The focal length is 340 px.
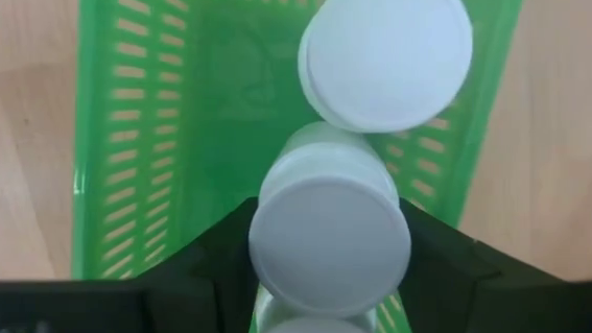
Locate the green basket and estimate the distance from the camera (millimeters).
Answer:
[140, 135], 119 millimeters

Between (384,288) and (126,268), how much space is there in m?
0.09

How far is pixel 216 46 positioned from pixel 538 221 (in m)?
0.16

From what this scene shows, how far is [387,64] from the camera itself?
0.08 metres

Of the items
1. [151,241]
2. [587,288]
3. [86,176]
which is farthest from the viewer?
[151,241]

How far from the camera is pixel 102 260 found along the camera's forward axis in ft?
0.36

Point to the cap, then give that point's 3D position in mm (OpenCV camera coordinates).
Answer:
(264, 260), at (-7, 21, 77)

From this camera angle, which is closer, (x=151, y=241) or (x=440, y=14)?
(x=440, y=14)

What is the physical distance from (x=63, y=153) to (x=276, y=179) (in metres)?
0.13

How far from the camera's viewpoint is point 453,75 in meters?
0.08

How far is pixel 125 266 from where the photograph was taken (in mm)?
122

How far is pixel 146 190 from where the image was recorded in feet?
0.42

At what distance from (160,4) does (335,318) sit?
0.380 feet

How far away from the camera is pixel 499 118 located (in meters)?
0.15

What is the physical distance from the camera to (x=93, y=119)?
0.312ft

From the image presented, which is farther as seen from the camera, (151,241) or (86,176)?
(151,241)

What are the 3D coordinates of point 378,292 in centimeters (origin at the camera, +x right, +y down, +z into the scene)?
(1.9, 3.0, 8.0)

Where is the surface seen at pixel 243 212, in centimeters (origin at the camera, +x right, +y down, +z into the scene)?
(-1.5, 1.3, 9.4)

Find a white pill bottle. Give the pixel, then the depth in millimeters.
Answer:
[329, 234], 77 millimeters

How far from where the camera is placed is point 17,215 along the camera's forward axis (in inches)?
6.43
